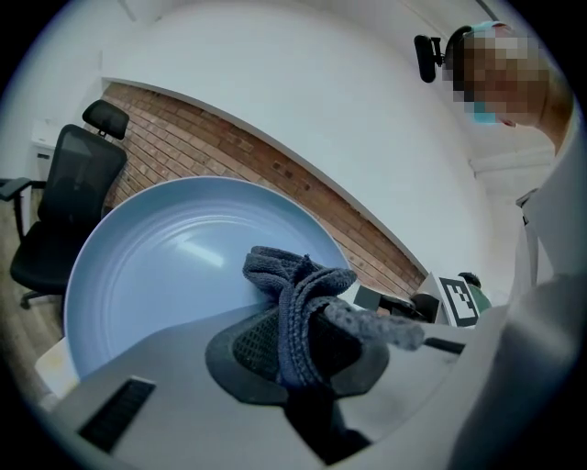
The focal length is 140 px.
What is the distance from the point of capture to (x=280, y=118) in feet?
1.679

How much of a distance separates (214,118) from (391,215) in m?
1.125

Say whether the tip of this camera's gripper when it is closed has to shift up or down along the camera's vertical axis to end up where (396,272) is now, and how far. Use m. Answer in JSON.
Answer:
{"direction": "down", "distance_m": 0.238}

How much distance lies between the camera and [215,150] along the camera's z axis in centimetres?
62.5

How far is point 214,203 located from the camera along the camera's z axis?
0.458 ft

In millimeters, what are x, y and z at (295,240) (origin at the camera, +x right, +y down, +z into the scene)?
(3, 8, 164)

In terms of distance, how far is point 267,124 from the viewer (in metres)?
0.511

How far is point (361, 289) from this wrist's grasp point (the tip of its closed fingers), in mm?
53

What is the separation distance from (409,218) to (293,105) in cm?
84.6

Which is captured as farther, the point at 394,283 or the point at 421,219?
the point at 394,283

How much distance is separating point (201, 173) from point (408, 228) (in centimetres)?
119.7

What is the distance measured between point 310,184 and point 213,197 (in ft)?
2.147

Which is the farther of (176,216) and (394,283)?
(394,283)

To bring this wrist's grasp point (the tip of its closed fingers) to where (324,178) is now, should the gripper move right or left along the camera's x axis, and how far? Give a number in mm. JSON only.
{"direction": "right", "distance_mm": 138}

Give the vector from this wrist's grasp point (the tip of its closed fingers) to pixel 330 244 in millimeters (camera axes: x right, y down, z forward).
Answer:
(35, -41, 47)

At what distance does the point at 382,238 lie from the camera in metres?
0.836

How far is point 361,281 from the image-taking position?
0.849 metres

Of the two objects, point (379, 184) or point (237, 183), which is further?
point (379, 184)

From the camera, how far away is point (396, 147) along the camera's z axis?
565mm

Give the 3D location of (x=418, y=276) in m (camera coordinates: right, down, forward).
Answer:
(1.109, 0.380, 0.955)

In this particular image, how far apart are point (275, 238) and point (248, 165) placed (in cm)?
65.4

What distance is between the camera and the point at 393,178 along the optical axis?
602 millimetres

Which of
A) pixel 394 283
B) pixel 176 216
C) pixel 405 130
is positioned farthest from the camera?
pixel 394 283

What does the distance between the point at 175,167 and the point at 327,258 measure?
92.4 centimetres

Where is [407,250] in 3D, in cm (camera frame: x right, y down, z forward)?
(71.4, 10.1, 72.2)

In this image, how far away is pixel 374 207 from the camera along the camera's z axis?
62.9cm

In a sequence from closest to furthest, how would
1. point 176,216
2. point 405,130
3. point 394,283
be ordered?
point 176,216, point 405,130, point 394,283
